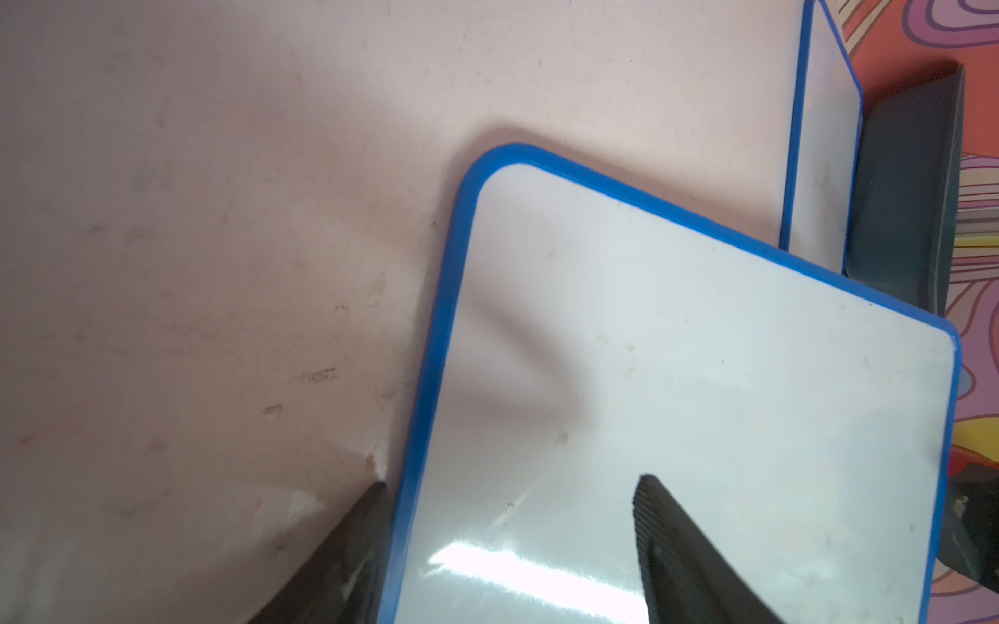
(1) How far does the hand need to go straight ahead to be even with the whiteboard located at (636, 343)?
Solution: 0.049 metres
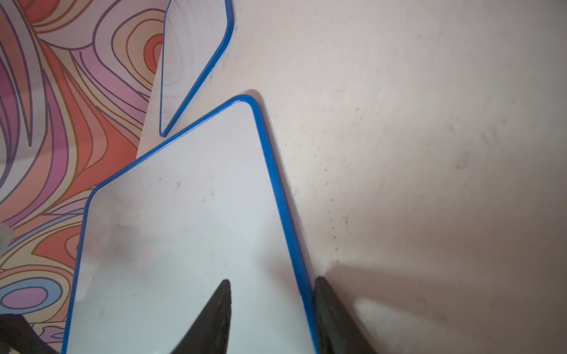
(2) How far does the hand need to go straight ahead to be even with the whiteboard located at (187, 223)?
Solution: 0.079 metres
